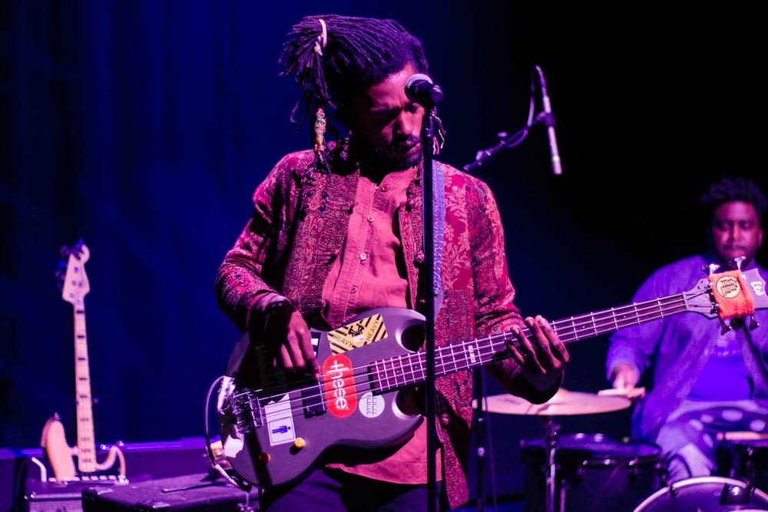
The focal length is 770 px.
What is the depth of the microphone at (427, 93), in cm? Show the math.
Edge pixels: (409, 78), (438, 104)
Physical span across the line of sight ≈ 10.1 cm
Span in the image = sqrt((438 - 409)^2 + (104 - 78)^2) = 39 px
Distance from the camera = focal length * physical span / span in the image = 770 * 10.1 / 39 = 199.4 cm
